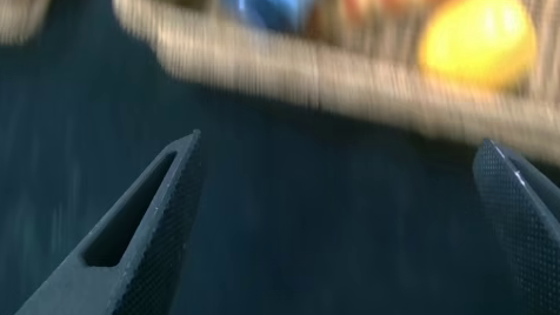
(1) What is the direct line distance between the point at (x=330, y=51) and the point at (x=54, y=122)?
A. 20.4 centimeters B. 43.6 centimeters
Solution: A
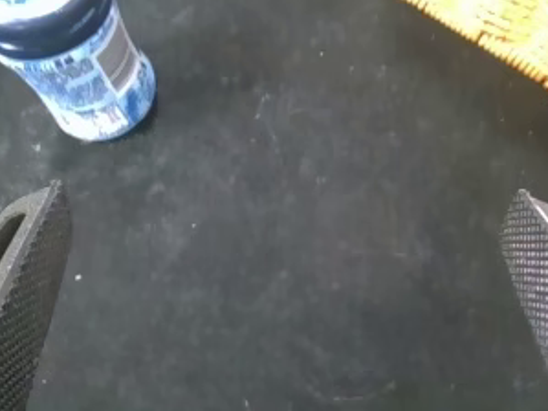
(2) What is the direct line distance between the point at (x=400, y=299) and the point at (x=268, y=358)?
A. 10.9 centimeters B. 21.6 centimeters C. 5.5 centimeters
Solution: C
